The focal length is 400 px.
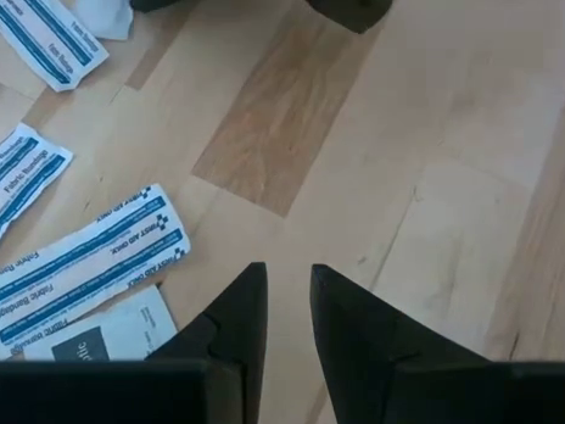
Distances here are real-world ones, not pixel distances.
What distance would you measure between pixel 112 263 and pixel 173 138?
0.061 metres

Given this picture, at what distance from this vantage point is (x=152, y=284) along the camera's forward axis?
0.155 m

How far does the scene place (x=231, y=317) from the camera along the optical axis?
7.2cm

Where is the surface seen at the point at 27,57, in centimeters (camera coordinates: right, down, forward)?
(-12.9, -7.8, 18.9)

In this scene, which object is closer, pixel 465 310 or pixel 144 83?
pixel 465 310

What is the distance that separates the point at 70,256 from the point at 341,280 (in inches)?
4.69

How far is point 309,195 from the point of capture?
0.168 m

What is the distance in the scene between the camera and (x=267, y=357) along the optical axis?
0.148 m

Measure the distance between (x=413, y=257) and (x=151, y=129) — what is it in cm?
12.5

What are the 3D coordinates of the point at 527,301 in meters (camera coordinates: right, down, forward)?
(0.092, 0.034, 0.156)

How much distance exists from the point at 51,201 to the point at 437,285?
164 mm

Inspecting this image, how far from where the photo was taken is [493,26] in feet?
0.641

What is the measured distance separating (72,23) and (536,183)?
22.9cm

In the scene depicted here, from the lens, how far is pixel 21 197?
0.165m

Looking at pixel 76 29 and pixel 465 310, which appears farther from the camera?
pixel 76 29

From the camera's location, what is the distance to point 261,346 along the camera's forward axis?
80 millimetres

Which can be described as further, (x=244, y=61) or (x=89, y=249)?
(x=244, y=61)

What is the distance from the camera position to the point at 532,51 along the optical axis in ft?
0.626

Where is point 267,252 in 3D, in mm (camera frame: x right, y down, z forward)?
(-6, 16, 160)

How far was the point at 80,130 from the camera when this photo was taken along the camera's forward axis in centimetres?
17.6

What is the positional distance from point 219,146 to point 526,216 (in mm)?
129
